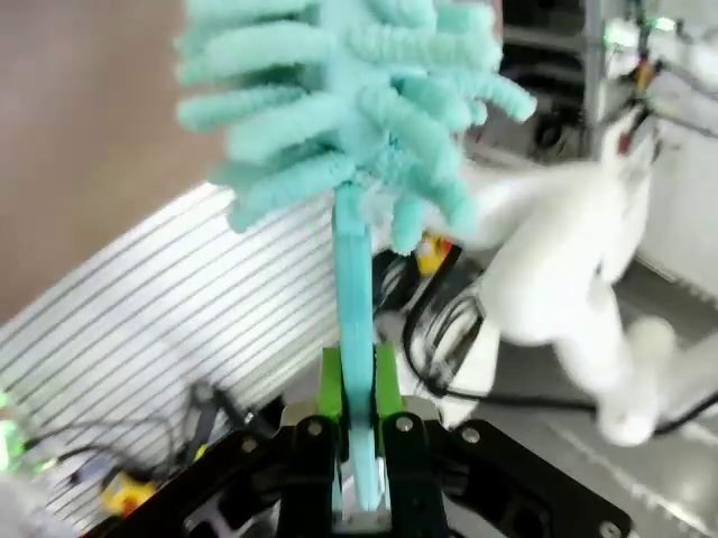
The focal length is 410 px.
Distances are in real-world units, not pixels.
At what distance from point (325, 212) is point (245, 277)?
0.169 m

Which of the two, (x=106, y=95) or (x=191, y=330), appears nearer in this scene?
(x=106, y=95)

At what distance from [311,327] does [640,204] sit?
155.9 cm

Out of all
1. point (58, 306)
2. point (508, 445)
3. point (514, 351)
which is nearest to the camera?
point (508, 445)

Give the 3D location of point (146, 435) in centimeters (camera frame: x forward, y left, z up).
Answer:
(60.9, 37.4, -28.1)

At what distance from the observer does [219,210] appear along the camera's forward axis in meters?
0.538

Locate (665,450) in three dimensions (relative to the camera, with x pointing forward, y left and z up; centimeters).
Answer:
(190.3, -195.5, -111.8)

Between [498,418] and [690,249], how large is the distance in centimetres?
201.7

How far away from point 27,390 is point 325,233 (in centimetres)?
54.8

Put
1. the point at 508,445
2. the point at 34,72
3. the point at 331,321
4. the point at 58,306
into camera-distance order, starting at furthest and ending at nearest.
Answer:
the point at 331,321 > the point at 58,306 > the point at 34,72 > the point at 508,445

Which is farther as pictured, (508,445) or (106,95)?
(106,95)

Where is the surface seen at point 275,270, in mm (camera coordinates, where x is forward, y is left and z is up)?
(652, 137, 7)

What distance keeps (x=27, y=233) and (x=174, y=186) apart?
0.481 feet

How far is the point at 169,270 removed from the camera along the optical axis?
0.529m

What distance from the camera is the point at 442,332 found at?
2.860 ft

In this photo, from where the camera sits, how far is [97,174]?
291mm

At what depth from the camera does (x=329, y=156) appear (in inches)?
3.93

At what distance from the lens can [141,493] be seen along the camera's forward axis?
0.582m

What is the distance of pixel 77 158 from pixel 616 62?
1530 mm

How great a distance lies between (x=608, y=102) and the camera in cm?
124.3

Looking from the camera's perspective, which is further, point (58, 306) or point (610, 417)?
point (610, 417)

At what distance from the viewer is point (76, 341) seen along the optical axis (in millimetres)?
469

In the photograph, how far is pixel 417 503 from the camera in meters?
0.082
